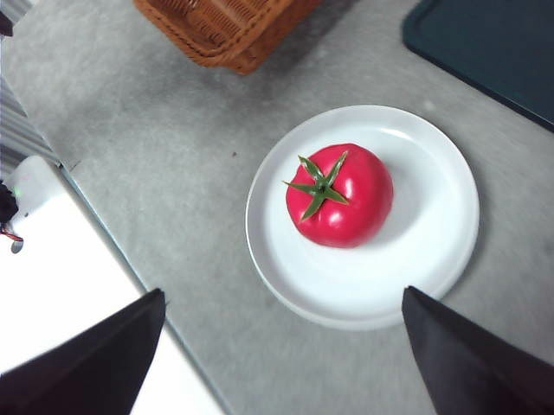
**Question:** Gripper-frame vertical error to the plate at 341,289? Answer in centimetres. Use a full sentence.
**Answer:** The up/down move of the end effector in its own frame that lines it up with the plate at 341,289 is 10.3 cm down.

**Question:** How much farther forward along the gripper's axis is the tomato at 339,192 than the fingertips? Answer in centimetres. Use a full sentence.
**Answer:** The tomato at 339,192 lies ahead of the gripper tips, along the gripper axis, by 16.6 cm.

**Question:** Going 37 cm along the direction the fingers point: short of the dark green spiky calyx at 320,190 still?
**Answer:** no

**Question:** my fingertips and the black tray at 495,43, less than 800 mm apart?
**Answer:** yes

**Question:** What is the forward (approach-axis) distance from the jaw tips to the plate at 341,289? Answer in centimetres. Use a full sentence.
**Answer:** Counting only the direction the gripper points, the plate at 341,289 is ahead of the jaw tips by 16.2 cm.

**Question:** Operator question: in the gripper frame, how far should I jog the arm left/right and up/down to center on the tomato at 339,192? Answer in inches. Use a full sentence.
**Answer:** The alignment correction needed for the tomato at 339,192 in the gripper's own frame is 1.6 in to the right and 0.9 in down.

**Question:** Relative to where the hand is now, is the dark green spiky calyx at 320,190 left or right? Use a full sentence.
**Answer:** Aligning the TCP with the dark green spiky calyx at 320,190 requires a shift to the right.

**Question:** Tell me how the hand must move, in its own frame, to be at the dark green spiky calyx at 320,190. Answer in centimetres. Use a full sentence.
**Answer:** In the gripper frame, the offset from the fingertips to the dark green spiky calyx at 320,190 is 2.7 cm to the right, 2.2 cm down and 17.1 cm forward.

